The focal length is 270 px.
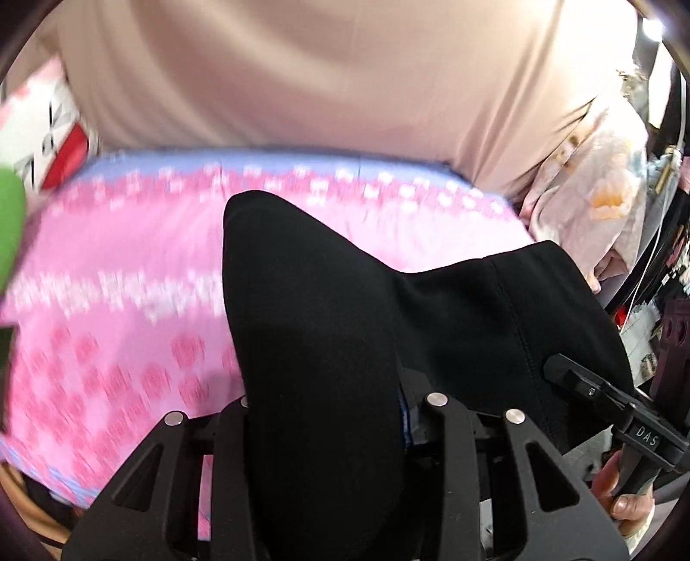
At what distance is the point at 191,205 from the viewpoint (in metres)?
0.374

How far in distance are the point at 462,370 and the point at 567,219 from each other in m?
0.691

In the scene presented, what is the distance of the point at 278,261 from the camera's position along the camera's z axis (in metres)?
0.124

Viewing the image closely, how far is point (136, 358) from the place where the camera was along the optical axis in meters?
0.199

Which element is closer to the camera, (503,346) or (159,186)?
(503,346)

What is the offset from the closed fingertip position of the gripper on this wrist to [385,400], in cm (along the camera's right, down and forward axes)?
(1.4, 0.4, -5.1)

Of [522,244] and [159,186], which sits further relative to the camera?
[522,244]

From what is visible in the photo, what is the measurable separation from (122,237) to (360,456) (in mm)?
424

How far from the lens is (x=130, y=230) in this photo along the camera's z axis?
30.6 cm

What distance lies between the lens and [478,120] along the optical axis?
0.485 meters

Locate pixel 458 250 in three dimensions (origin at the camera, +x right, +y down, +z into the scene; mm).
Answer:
(206, -54, 441)

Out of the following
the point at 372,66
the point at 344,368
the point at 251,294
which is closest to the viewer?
the point at 344,368

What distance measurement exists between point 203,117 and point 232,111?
0.071 m

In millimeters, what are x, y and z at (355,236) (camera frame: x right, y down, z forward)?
(19, -67, 401)

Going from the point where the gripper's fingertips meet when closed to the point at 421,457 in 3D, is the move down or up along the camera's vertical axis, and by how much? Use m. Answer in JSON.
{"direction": "down", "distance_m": 0.022}

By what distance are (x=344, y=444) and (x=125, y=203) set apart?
51.4 centimetres

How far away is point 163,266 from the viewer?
283 mm

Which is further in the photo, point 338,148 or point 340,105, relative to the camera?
point 338,148

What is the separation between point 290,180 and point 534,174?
2.314 ft

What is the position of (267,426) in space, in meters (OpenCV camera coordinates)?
(-0.022, 0.042, 0.067)

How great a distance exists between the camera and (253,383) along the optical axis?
0.259 ft

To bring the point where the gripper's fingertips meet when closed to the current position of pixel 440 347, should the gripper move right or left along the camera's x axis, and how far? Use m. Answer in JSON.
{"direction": "right", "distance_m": 0.059}

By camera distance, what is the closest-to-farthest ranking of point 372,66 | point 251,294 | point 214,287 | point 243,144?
point 251,294 → point 214,287 → point 372,66 → point 243,144

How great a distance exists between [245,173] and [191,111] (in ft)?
0.643

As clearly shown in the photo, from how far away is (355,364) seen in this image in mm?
88

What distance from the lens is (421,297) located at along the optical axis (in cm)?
17.1

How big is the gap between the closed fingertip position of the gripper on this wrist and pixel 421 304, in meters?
0.066
